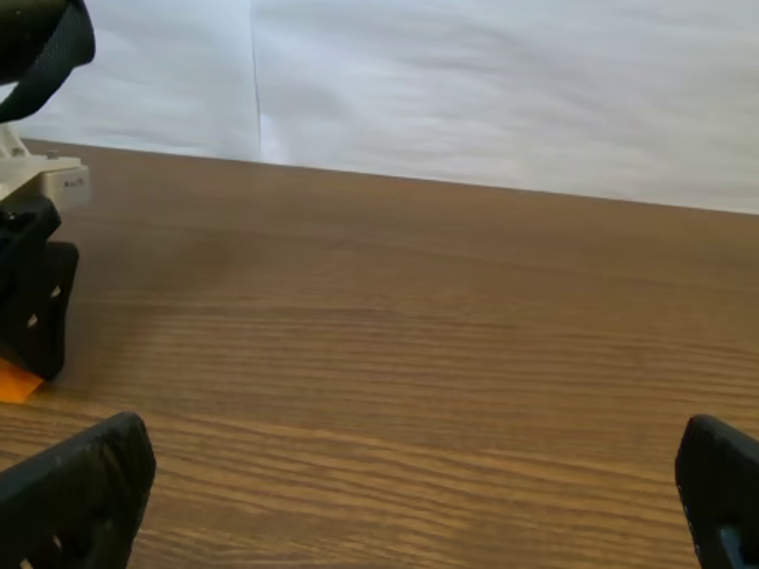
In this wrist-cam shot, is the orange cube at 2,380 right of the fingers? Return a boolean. false
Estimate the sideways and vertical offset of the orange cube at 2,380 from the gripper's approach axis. left 24.0 cm, down 12.4 cm
